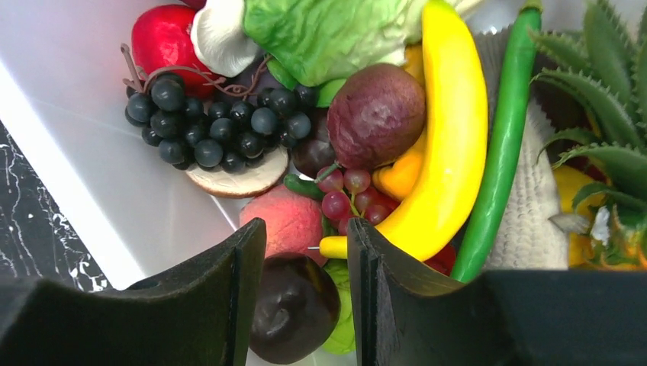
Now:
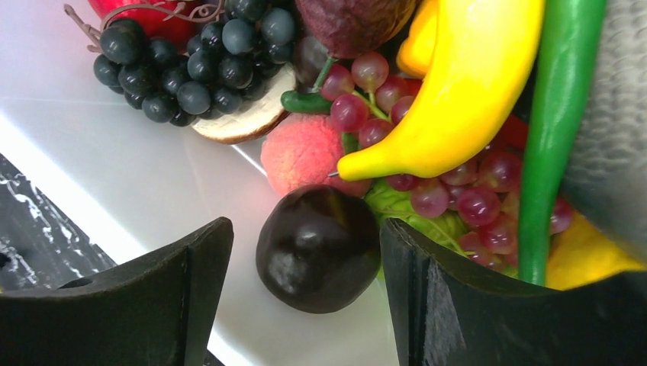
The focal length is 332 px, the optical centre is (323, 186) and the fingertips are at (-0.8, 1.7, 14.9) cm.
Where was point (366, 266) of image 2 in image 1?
[327, 326]
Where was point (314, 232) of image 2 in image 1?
[296, 291]
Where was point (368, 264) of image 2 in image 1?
[329, 324]
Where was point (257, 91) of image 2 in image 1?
[257, 161]
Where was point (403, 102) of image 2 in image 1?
[376, 209]
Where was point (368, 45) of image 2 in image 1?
[369, 167]
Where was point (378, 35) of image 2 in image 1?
[377, 164]
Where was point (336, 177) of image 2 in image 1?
[314, 250]
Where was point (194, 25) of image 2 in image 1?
[217, 92]
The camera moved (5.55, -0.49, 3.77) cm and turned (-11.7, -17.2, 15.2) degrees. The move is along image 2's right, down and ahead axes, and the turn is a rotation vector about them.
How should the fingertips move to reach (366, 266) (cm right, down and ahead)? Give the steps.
Match in image 1: (327, 326)
Lens distortion: small
Without the rotation = (327, 326) rotated by (11.7, 17.2, -15.2) degrees = (455, 239)
Disparity in x = 455 - 366 = 89 px
Pixels from centre = 455 - 323 = 132 px
Depth = (focal length × move right - pixels from centre × move ahead) / disparity = (332 × 5.55 - 132 × 3.77) / 89 = (1842.6 - 497.64) / 89 = 1344.96 / 89 = 15.1 cm
Right of the camera = (x - centre x) × depth / focal length = (366 - 323) × 15.1 / 332 = 2.0 cm
Down from the camera = (y - centre y) × depth / focal length = (266 - 186) × 15.1 / 332 = 3.6 cm
Offset = (right, down, depth) - fingertips = (2.0, 3.6, 15.1) - (-0.8, 1.7, 14.9) = (2.8, 1.9, 0.2) cm
Would the fingertips close on that exact spot? maybe
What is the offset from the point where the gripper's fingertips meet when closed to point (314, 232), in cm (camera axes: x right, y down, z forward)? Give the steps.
Match in image 1: (296, 291)
Lens distortion: small
Without the rotation = (296, 291) rotated by (11.7, 17.2, -15.2) degrees = (415, 213)
Disparity in x = 415 - 314 = 101 px
Pixels from centre = 415 - 323 = 92 px
Depth = (focal length × move right - pixels from centre × move ahead) / disparity = (332 × 5.55 - 92 × 3.77) / 101 = (1842.6 - 346.84) / 101 = 1495.76 / 101 = 14.8 cm
Right of the camera = (x - centre x) × depth / focal length = (314 - 323) × 14.8 / 332 = -0.4 cm
Down from the camera = (y - centre y) × depth / focal length = (232 - 186) × 14.8 / 332 = 2.1 cm
Offset = (right, down, depth) - fingertips = (-0.4, 2.1, 14.8) - (-0.8, 1.7, 14.9) = (0.4, 0.4, -0.1) cm
Would the fingertips close on that exact spot? yes
